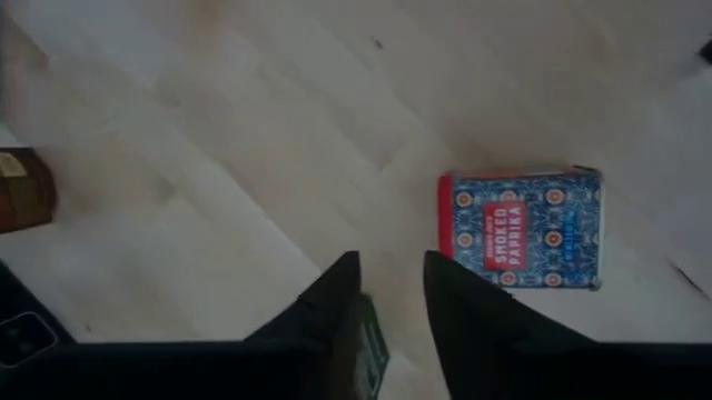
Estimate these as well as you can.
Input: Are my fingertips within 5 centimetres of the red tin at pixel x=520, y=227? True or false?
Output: False
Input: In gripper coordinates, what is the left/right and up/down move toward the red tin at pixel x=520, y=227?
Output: 7.4 centimetres right / 2.4 centimetres down
